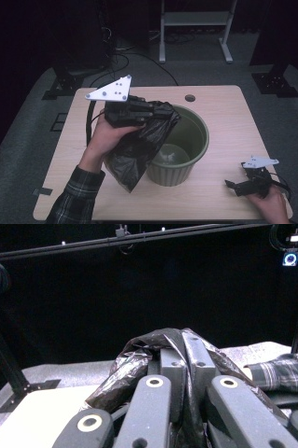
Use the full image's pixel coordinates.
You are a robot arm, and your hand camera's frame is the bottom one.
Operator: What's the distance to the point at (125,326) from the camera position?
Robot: 144.1 cm
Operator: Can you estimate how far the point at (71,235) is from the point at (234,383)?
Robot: 132.4 cm
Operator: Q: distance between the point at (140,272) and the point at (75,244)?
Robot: 38.6 cm
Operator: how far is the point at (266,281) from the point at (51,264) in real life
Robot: 132.4 cm
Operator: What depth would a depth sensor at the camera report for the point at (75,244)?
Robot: 111.9 cm
